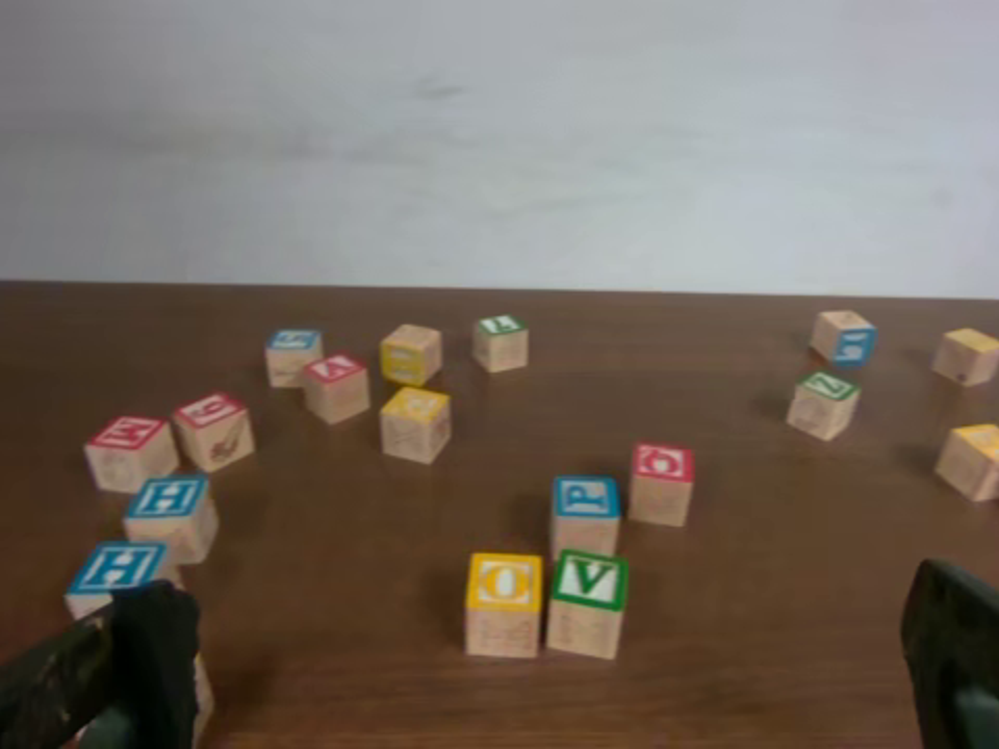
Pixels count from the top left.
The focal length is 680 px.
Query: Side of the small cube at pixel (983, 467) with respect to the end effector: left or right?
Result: Should be right.
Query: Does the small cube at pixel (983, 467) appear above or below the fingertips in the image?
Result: The small cube at pixel (983, 467) appears above the fingertips in the image.
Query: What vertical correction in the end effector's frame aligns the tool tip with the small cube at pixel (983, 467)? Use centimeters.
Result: Go 14.1 centimeters down.
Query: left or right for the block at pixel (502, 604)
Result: Confirmed: left.
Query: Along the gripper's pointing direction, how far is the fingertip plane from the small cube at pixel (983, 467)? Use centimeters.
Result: 24.8 centimeters.
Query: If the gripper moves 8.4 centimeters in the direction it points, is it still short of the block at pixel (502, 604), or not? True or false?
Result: True
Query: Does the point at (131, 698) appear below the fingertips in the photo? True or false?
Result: True.
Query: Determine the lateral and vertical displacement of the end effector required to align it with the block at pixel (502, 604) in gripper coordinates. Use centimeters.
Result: The gripper should go 1.0 centimeters left and 13.1 centimeters down.
